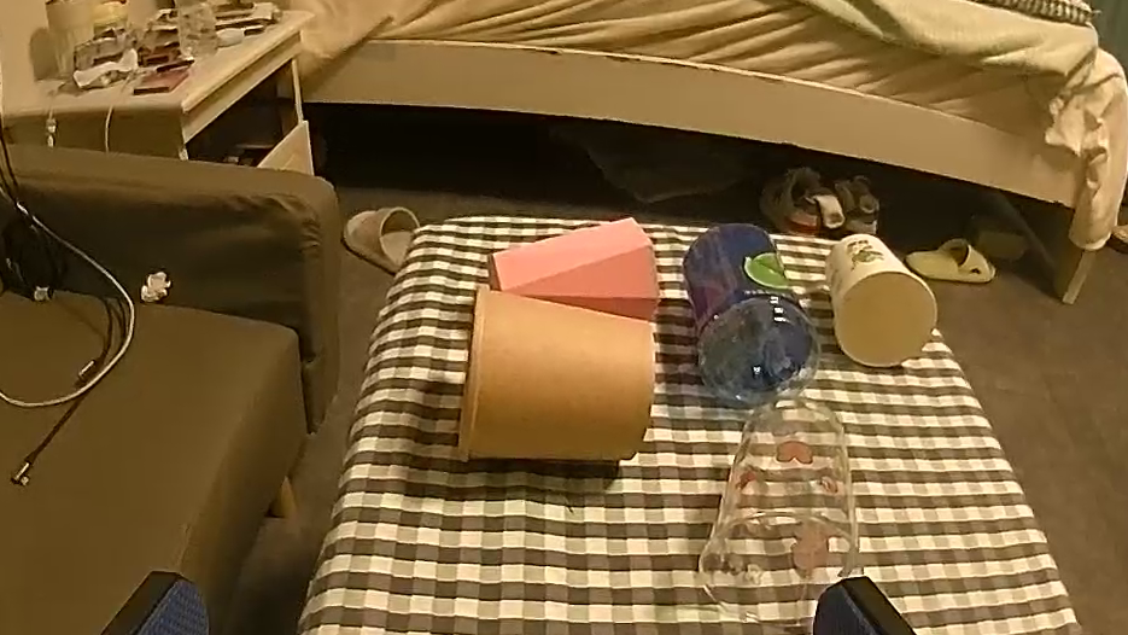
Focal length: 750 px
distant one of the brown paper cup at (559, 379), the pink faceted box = pink faceted box
